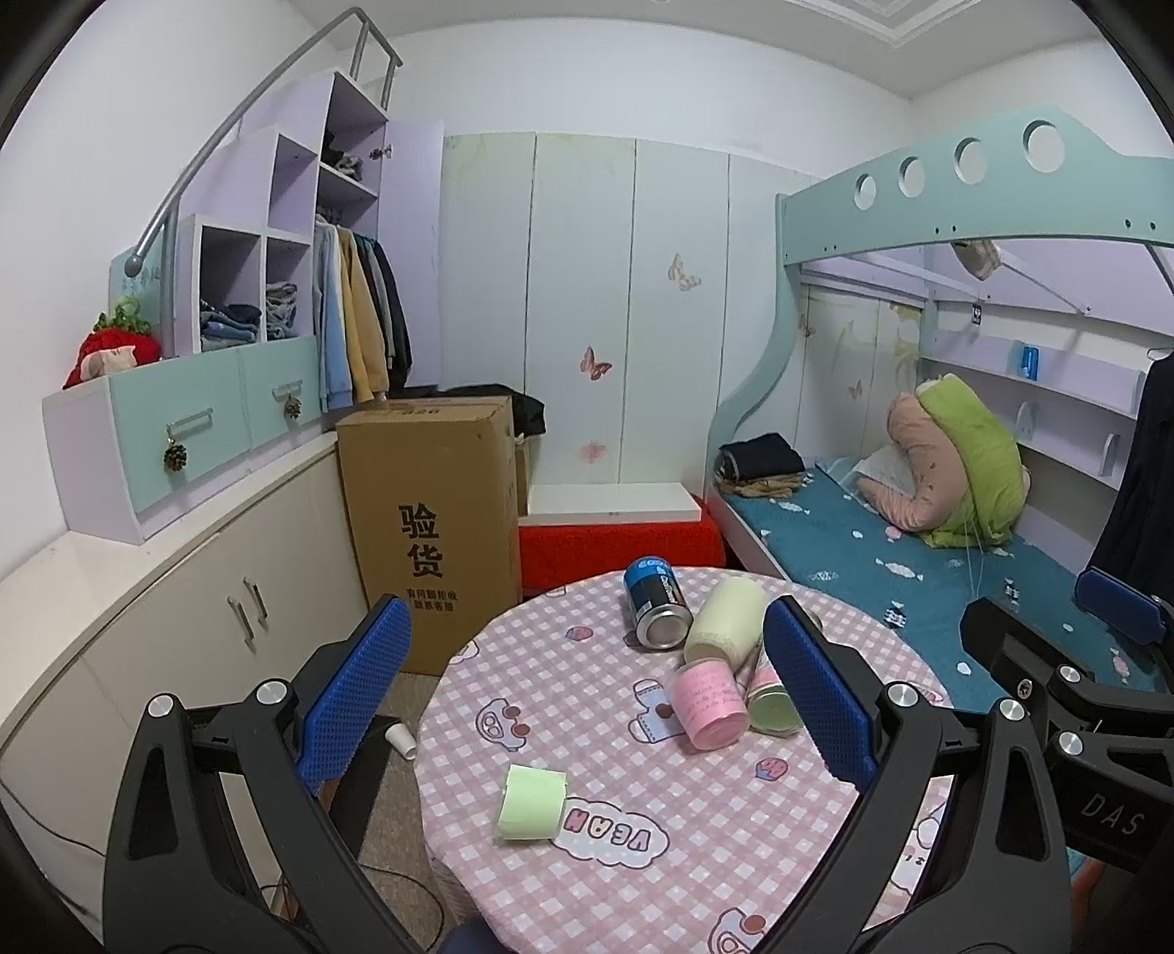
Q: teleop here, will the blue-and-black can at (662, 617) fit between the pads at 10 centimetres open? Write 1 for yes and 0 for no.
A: 1
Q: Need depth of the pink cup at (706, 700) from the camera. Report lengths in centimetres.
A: 34 centimetres
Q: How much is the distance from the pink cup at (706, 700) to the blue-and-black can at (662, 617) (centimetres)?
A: 13 centimetres
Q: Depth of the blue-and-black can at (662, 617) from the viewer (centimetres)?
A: 46 centimetres
